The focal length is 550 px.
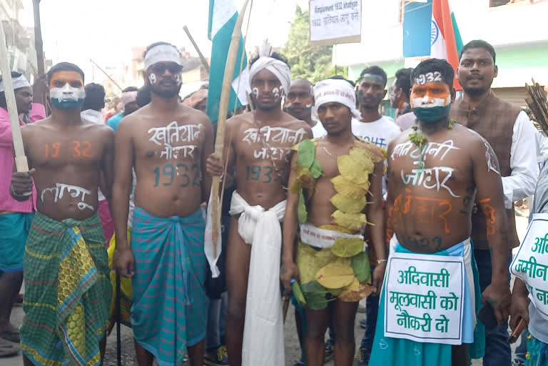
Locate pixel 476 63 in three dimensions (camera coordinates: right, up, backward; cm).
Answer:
(135, 79, -369)

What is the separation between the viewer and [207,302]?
12.9 ft

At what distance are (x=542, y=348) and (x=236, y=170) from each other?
2.20 m

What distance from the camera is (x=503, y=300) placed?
9.59 feet

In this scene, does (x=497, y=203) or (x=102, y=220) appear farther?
(x=102, y=220)

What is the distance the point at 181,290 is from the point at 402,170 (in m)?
1.67

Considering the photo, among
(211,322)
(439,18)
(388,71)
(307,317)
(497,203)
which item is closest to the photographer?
(497,203)

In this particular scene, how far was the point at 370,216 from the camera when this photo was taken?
356 centimetres

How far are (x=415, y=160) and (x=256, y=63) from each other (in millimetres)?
1383

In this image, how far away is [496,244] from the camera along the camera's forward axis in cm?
301

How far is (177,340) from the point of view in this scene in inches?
146

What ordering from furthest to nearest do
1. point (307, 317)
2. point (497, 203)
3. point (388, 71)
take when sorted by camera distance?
point (388, 71), point (307, 317), point (497, 203)

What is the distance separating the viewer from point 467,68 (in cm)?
373

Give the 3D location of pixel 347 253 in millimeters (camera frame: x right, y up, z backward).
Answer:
(455, -437, -3438)

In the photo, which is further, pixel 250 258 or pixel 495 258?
pixel 250 258

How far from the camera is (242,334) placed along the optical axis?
3768 millimetres

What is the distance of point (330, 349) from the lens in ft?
14.8

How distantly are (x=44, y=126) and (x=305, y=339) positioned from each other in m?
2.26

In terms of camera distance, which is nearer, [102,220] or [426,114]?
[426,114]

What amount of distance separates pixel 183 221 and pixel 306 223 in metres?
0.86

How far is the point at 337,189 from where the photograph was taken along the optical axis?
346cm

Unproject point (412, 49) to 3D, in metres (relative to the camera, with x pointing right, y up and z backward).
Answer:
(1.81, 1.73, -7.20)

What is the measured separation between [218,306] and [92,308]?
1.18 m
